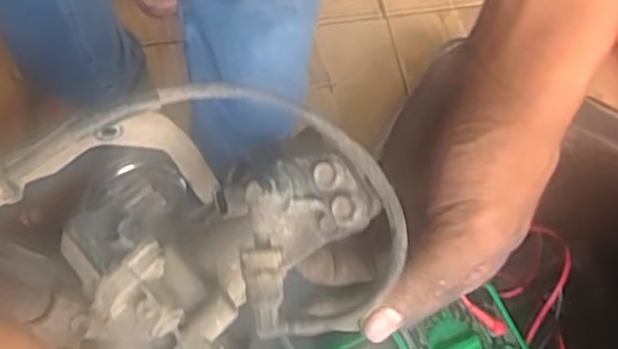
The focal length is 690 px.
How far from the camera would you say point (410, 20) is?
1000 mm

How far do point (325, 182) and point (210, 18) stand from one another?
375mm

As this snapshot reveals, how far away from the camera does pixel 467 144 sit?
0.884 feet

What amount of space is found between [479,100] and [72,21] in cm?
55.4

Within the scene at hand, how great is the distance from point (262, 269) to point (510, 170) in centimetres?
9.9

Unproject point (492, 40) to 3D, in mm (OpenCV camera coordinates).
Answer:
(73, -54, 286)

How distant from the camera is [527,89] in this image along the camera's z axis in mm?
273

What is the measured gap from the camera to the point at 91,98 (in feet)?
2.48

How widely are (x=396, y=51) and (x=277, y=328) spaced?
762mm

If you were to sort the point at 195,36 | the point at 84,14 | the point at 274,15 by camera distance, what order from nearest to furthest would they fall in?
1. the point at 274,15
2. the point at 195,36
3. the point at 84,14

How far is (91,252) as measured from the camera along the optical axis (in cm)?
27.1

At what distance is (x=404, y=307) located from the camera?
0.28 meters

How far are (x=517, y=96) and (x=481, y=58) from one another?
25 mm

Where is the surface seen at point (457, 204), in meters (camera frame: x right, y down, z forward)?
(0.055, 0.011, 0.267)

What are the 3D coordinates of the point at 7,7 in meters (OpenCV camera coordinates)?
(-0.287, -0.159, 0.630)

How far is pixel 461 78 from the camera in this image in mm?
295

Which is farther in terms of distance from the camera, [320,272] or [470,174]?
[320,272]

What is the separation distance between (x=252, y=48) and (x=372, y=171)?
0.37 m

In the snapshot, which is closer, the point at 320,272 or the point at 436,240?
the point at 436,240

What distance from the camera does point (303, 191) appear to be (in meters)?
0.28

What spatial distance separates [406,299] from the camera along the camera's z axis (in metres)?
0.27

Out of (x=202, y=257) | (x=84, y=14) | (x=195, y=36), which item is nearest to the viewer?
(x=202, y=257)
